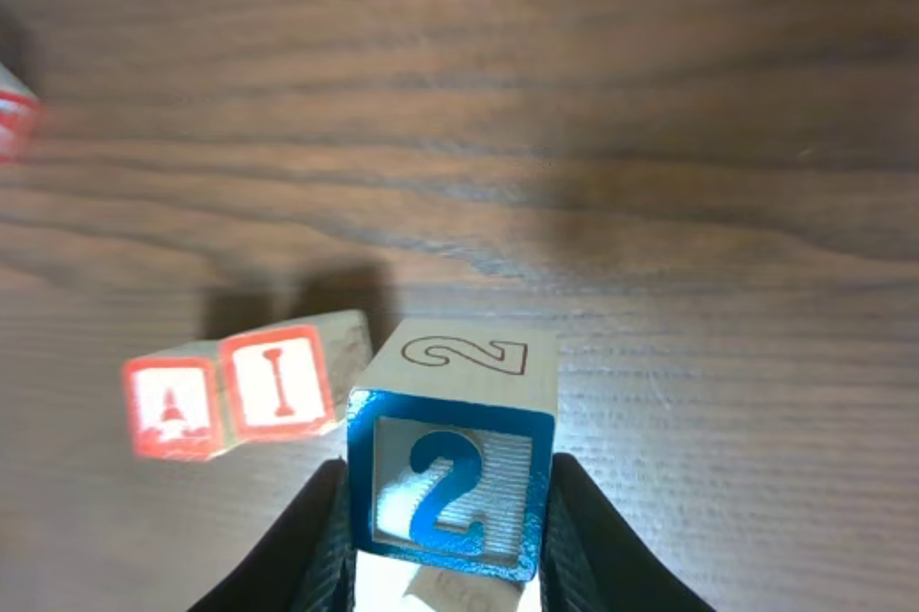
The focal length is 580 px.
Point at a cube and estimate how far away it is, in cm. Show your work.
Pixel: (294, 363)
Endpoints: (289, 320), (310, 435)
Apparent size = √((310 - 289)² + (435 - 320)²) = 117 px
Actual size ≈ 3.1 cm
Distance from the camera = focal length · actual size / apparent size = 580 · 3.1 / 117 = 15.4 cm
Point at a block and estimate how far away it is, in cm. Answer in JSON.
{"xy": [452, 402], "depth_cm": 7.8}
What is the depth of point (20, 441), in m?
0.237
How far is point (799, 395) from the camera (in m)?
0.142
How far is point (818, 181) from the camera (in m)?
0.136
